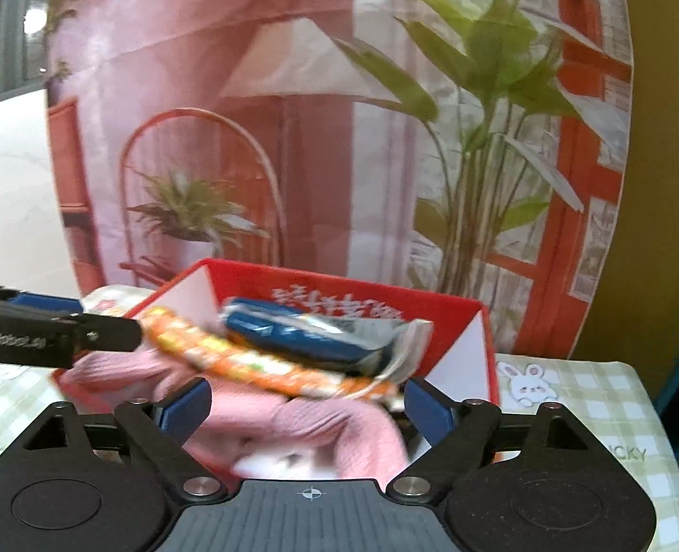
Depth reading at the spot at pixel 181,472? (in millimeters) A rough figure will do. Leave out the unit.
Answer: 56
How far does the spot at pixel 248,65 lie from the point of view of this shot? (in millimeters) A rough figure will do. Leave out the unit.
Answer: 486
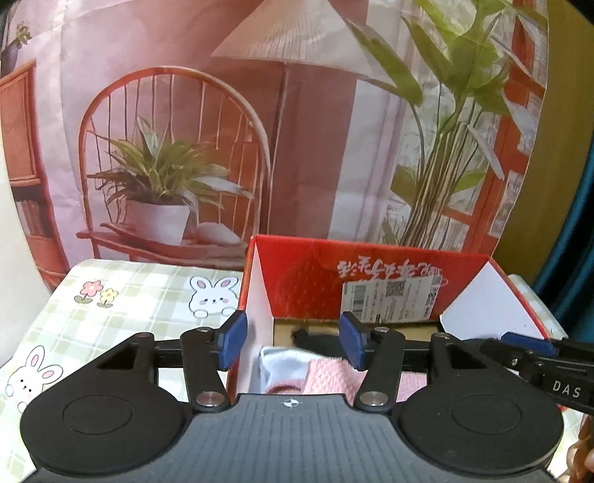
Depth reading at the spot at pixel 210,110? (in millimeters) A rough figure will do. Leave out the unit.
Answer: 381
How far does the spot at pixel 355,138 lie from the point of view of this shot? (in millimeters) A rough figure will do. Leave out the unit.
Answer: 401
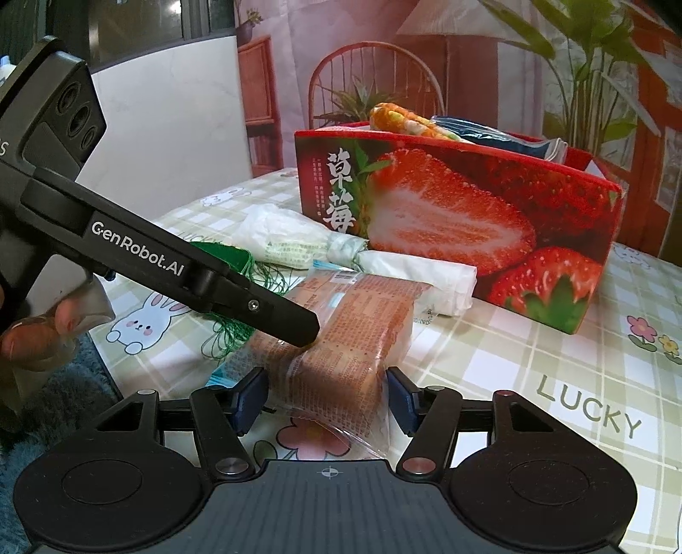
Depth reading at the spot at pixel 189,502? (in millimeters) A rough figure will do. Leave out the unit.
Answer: 43
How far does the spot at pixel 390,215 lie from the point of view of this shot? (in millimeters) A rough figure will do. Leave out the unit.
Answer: 285
